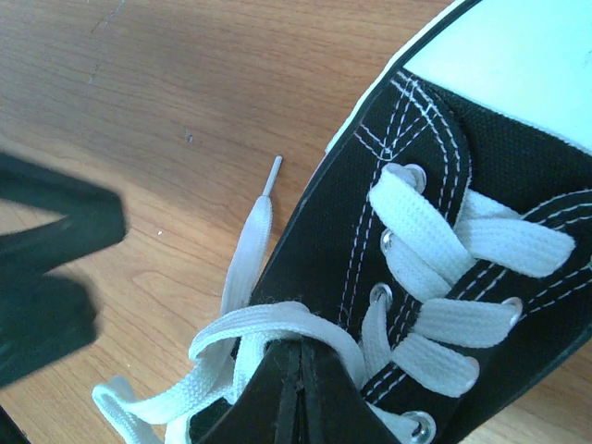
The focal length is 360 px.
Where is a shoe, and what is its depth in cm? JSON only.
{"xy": [430, 256], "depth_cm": 8.2}
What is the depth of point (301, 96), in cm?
15.3
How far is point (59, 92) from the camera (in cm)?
22.7
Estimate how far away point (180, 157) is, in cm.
17.9
